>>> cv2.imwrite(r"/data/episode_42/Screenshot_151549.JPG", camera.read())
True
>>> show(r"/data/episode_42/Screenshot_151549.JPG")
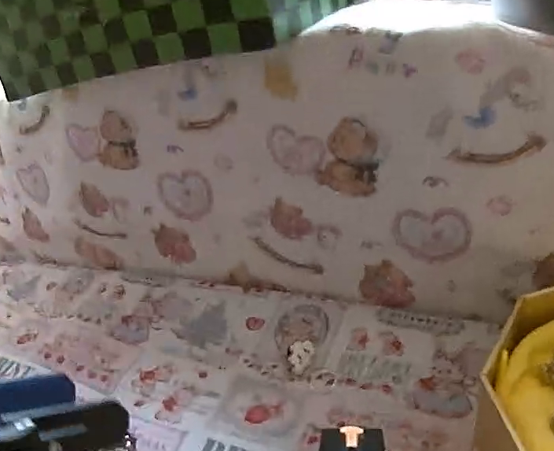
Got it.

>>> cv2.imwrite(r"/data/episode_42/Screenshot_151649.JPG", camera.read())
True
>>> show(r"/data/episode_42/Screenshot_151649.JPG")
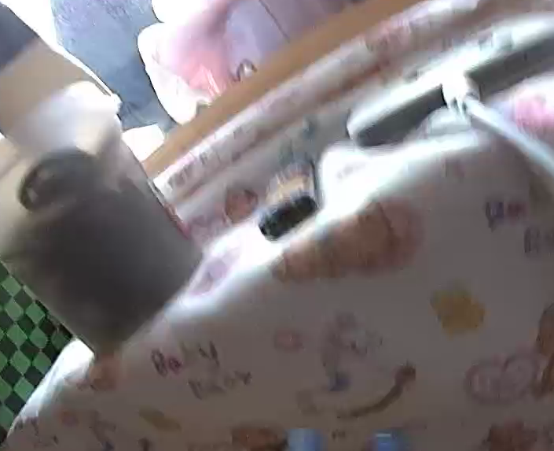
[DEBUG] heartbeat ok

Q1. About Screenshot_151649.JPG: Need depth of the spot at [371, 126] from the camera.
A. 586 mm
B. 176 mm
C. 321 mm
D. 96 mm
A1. B.

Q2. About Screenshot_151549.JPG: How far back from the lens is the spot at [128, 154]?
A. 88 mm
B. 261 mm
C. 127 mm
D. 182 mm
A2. B.

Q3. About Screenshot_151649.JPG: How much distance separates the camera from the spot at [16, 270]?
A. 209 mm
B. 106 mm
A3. A.

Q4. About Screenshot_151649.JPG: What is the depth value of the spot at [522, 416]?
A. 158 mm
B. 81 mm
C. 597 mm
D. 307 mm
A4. A.

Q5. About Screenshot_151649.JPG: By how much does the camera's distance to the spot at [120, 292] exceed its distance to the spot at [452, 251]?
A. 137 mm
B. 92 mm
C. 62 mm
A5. C.

